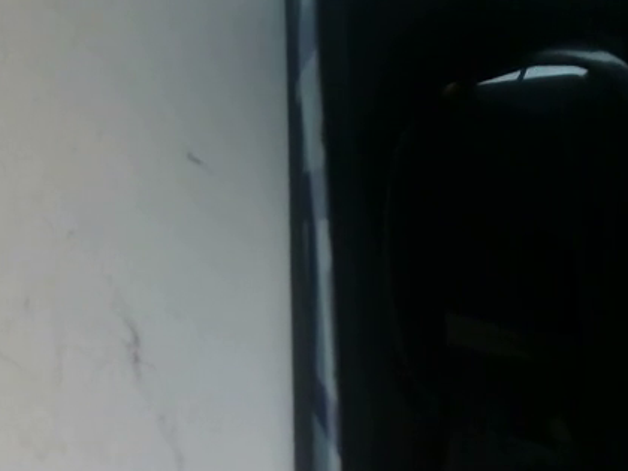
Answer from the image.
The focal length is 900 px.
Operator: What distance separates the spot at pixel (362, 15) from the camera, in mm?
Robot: 134
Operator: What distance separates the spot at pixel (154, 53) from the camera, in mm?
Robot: 155
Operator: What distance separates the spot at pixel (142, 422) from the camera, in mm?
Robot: 156
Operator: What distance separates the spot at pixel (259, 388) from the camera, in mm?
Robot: 158
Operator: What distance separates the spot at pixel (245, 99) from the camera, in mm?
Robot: 157
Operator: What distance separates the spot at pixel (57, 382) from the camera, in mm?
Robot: 154
